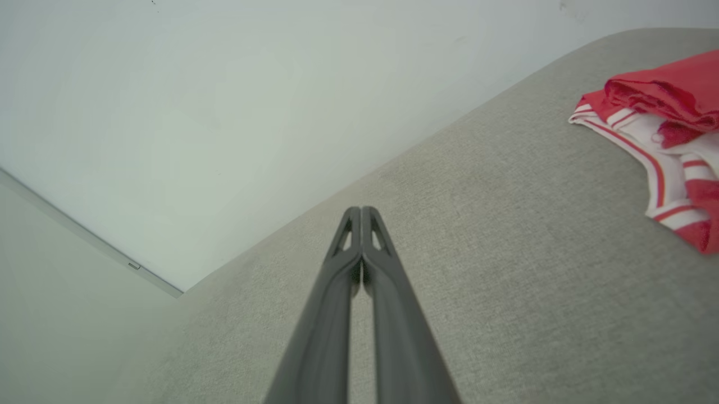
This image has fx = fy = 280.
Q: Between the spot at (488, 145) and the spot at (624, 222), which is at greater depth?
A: the spot at (488, 145)
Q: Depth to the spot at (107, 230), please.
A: about 35.2 in
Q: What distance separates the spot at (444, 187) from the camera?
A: about 12.1 in
